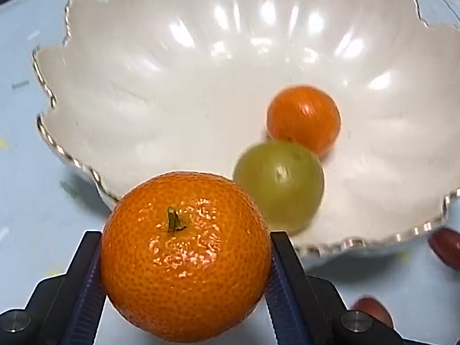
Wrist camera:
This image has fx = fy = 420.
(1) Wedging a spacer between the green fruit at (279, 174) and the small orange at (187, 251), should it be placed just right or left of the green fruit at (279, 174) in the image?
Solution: left
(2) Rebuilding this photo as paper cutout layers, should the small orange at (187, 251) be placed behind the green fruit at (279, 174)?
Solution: no
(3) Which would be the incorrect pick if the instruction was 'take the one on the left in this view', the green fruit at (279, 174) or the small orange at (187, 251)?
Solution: the green fruit
